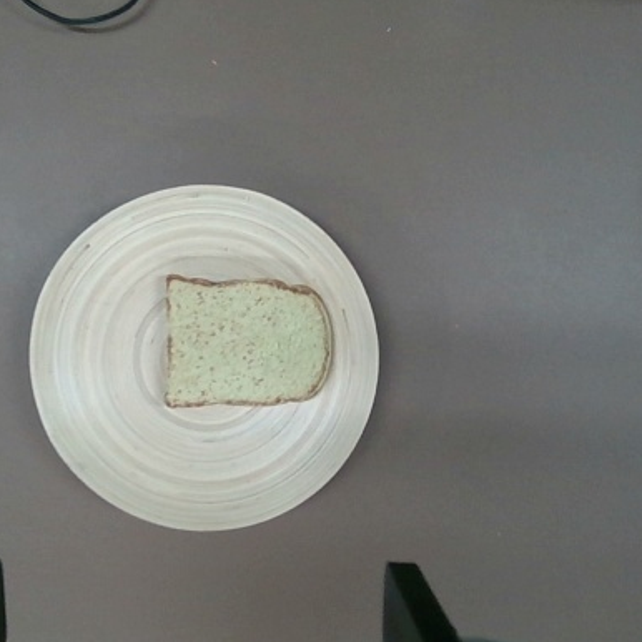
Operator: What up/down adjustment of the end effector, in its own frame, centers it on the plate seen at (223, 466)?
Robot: The gripper should go 0.073 m down.
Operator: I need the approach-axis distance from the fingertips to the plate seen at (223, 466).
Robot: 0.413 m or so.
